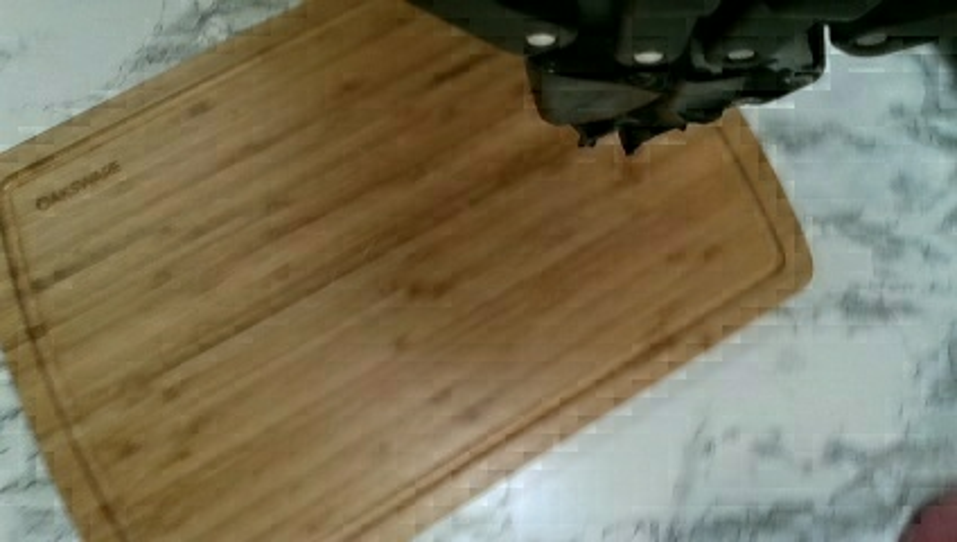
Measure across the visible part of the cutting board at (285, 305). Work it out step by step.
Real span ~ 34.5 cm
Opposite edges: (37, 430), (608, 144)
Apparent span = sqrt((608 - 37)**2 + (430 - 144)**2) = 639 px
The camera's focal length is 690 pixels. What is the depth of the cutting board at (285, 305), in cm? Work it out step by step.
Depth = focal length * real span / apparent span = 690 * 34.5 / 639 = 37.3 cm
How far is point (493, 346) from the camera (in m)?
0.379
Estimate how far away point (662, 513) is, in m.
0.370
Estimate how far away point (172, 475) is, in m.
0.357
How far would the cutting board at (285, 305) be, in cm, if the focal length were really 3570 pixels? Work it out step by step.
Depth = focal length * real span / apparent span = 3570 * 34.5 / 639 = 192.7 cm
